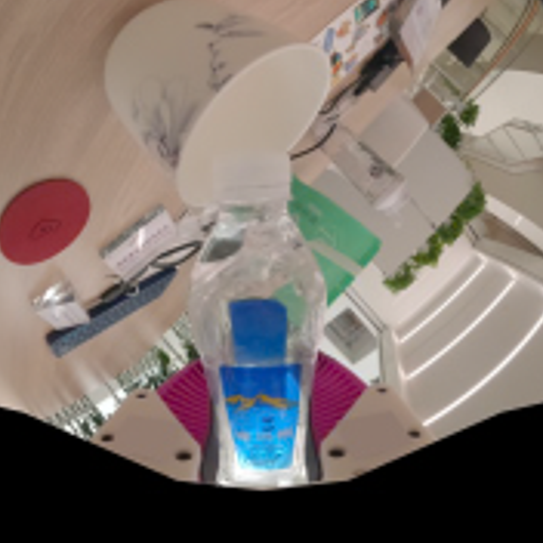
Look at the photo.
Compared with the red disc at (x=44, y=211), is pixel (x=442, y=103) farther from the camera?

Yes.

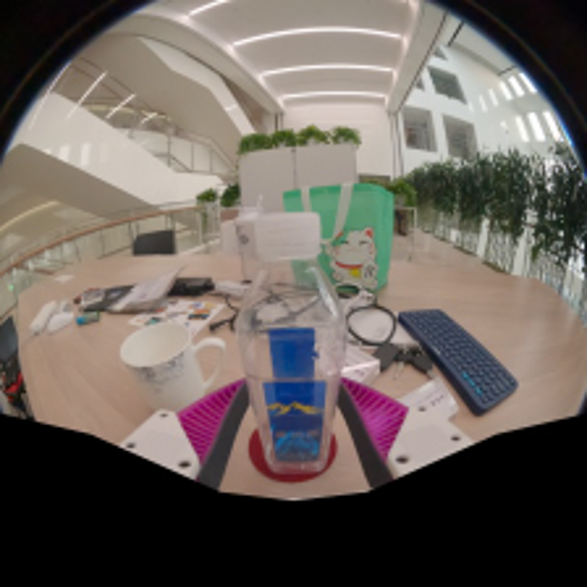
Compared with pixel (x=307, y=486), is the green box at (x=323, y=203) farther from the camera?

Yes.

